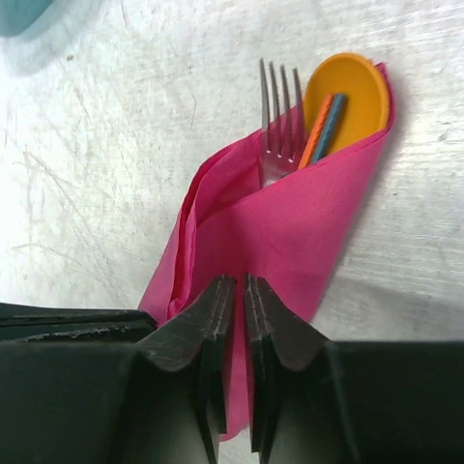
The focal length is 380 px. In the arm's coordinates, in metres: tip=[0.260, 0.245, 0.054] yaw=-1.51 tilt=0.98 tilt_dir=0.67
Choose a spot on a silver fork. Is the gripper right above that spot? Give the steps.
Silver fork: at (283, 134)
Spot straight below the gripper: (291, 262)
Offset right in the image ≈ -0.011 m
Offset up in the image ≈ 0.062 m
Image right, in the arm's axes = (cos(yaw), sin(yaw)) = (cos(-1.51), sin(-1.51)) = (0.061, -0.998)
Image up, in the arm's axes = (-sin(yaw), cos(yaw)) = (0.998, 0.061)
Move = offset right × image right + offset up × image up = -0.011 × (0.061, -0.998) + 0.062 × (0.998, 0.061) = (0.061, 0.015) m
New position = tip + move = (0.260, 0.245) + (0.061, 0.015) = (0.321, 0.260) m
Distance to move = √(0.061² + 0.015²) = 0.063 m
Lined up (within 0.02 m)? 0.063 ≥ 0.02, so no
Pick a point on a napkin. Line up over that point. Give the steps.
Napkin: at (281, 231)
Spot straight below the gripper: (291, 262)
Offset right in the image ≈ -0.003 m
Offset up in the image ≈ 0.015 m
Image right, in the arm's axes = (cos(yaw), sin(yaw)) = (cos(-1.51), sin(-1.51)) = (0.061, -0.998)
Image up, in the arm's axes = (-sin(yaw), cos(yaw)) = (0.998, 0.061)
Move = offset right × image right + offset up × image up = -0.003 × (0.061, -0.998) + 0.015 × (0.998, 0.061) = (0.015, 0.004) m
New position = tip + move = (0.260, 0.245) + (0.015, 0.004) = (0.275, 0.249) m
Distance to move = √(0.015² + 0.004²) = 0.016 m
Lined up before the move (within 0.02 m)? 0.016 < 0.02, so yes
